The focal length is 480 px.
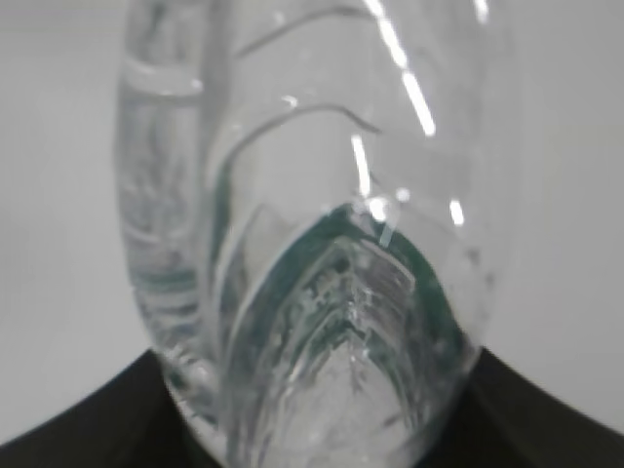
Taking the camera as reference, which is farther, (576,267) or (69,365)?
(69,365)

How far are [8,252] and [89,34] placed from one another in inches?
7.31

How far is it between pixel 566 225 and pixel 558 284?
43 millimetres

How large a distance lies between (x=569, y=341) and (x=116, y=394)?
349 mm

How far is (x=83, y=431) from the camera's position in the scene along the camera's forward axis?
6.7 centimetres

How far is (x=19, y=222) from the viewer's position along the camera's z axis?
14.87 inches

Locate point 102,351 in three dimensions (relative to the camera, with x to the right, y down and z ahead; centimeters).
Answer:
(-21.3, 13.6, 48.5)

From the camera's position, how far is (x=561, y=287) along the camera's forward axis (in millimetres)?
348

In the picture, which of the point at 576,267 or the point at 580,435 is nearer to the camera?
the point at 580,435

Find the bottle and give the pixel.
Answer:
(322, 245)

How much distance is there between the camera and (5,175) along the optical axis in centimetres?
35.8

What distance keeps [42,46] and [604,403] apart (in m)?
0.48

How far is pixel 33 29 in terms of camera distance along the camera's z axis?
35.1 cm

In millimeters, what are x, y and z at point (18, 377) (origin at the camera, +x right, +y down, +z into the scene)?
(-252, 137, 410)

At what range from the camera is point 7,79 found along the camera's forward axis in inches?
13.45

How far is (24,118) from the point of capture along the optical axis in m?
0.36

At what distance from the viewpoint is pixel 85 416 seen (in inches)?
2.84
